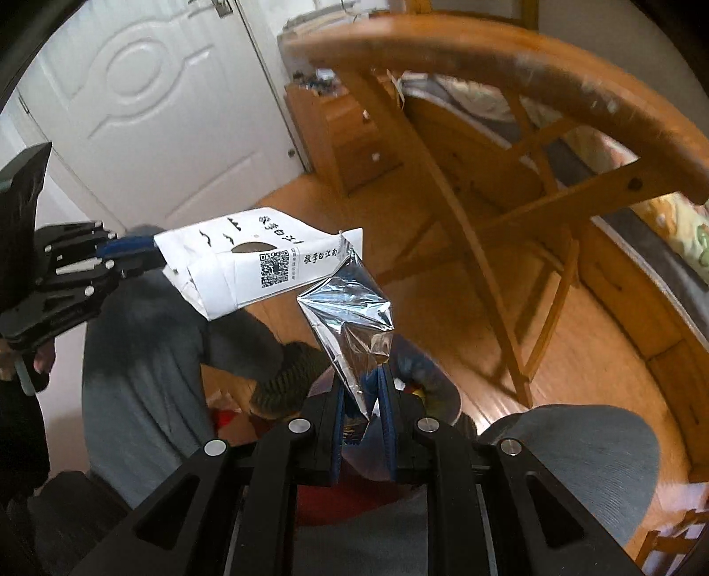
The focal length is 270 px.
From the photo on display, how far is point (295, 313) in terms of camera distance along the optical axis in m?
0.913

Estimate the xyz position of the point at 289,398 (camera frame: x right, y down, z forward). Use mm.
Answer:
(-144, 200, 555)

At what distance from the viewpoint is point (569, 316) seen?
67.8cm

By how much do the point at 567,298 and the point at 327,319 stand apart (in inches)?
36.59

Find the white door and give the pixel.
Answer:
(146,111)

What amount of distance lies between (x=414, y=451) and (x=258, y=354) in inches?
18.39

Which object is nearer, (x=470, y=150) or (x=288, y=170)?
(x=470, y=150)

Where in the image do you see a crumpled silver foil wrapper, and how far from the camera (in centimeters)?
(350, 310), 11.6 centimeters

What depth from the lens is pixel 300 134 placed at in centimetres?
102.4

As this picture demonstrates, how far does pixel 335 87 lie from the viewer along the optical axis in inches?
29.23

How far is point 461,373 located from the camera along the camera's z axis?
71.1cm

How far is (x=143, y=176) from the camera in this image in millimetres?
754

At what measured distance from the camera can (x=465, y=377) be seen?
2.308 ft

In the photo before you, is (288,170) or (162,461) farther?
(288,170)

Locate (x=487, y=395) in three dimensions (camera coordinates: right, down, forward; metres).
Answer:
(0.367, 0.251, 0.665)

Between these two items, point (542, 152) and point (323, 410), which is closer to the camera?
point (323, 410)

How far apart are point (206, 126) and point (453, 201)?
1017mm

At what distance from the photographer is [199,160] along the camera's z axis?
34.52 inches

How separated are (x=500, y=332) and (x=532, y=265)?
0.525m
